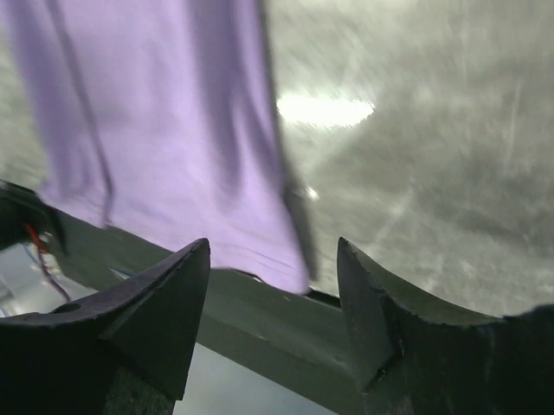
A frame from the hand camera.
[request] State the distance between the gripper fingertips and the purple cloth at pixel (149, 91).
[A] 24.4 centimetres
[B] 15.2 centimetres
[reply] [B] 15.2 centimetres
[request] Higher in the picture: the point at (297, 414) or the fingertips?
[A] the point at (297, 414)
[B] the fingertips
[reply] [B] the fingertips
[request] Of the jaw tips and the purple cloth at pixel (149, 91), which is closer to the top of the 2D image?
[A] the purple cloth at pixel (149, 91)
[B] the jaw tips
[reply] [A] the purple cloth at pixel (149, 91)
